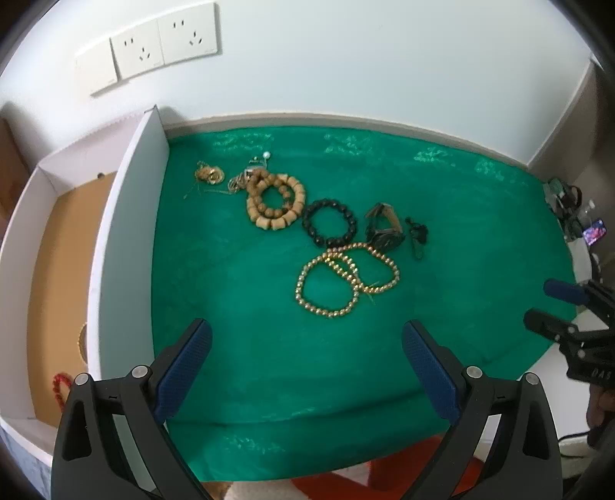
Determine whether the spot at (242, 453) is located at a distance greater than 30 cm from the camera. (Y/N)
N
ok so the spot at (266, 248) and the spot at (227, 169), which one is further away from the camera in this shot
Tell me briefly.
The spot at (227, 169).
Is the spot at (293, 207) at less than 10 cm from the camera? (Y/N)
N
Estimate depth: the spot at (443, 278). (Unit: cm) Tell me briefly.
That's 29.0 cm.
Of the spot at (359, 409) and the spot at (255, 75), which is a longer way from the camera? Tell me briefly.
The spot at (255, 75), I'd say.
